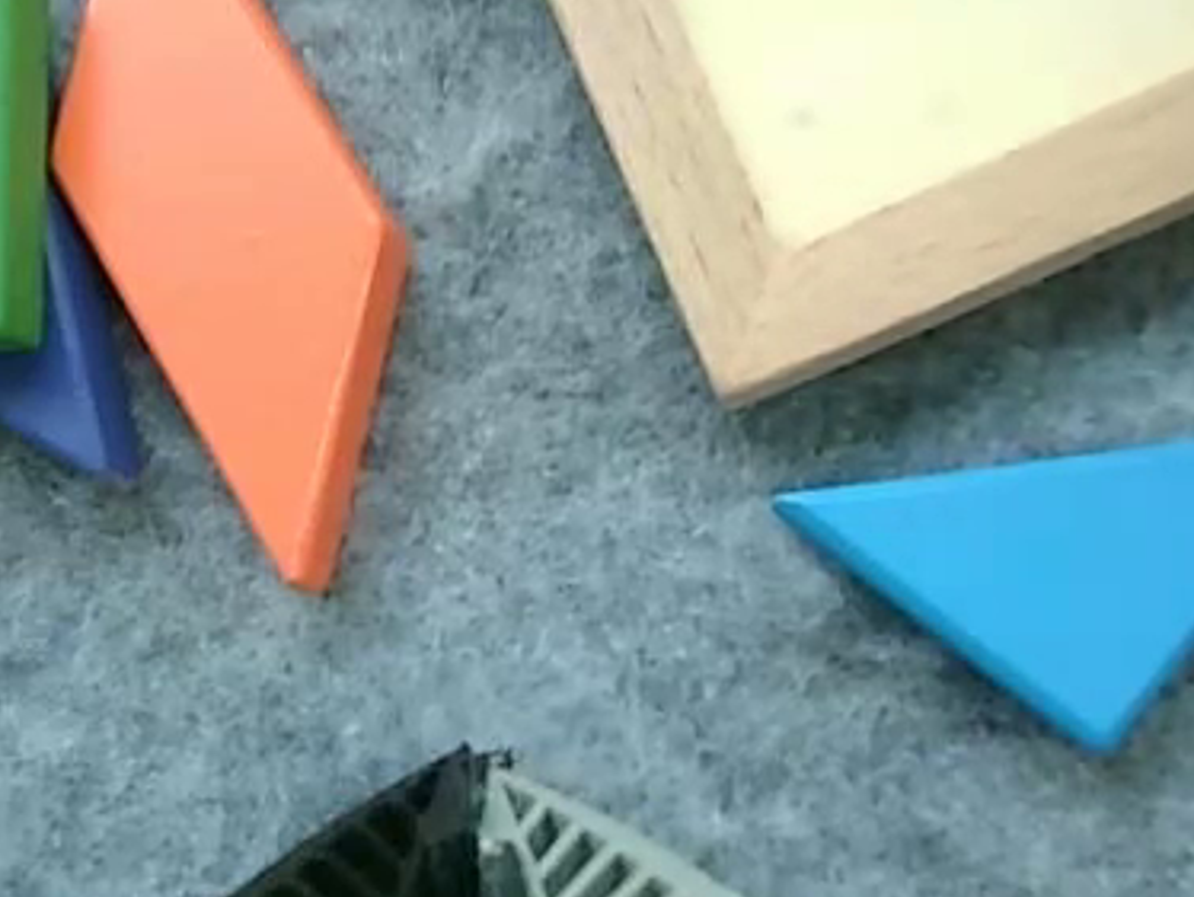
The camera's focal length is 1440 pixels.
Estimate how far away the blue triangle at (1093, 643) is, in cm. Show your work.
Physical size ≈ 2.3 cm
Edge pixels: (1068, 457), (1107, 748)
Size in pixels = √((1107 − 1068)² + (748 − 457)²) = 294 px
Distance from the camera = focal length × physical size / size in pixels = 1440 × 2.3 / 294 = 11.3 cm
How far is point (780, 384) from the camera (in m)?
0.120
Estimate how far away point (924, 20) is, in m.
0.122
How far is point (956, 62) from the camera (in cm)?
12.2
